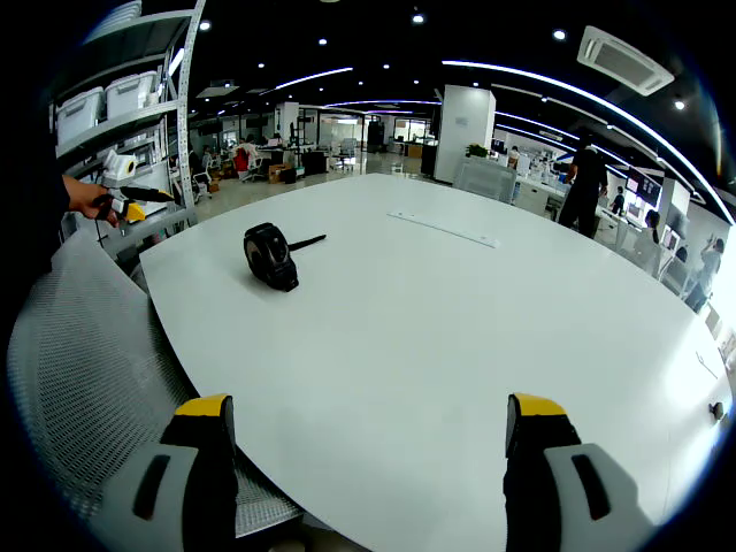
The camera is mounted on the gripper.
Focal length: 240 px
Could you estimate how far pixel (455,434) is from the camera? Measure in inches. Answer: Around 7.1 inches.
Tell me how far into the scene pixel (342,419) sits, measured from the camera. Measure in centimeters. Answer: Around 19.2 centimeters.
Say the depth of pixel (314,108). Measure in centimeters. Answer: Around 497.0 centimeters.
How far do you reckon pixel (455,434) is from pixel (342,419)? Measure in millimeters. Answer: Around 104 millimeters.
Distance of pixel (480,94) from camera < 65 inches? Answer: No.
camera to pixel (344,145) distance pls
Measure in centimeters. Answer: Around 505.7 centimeters.
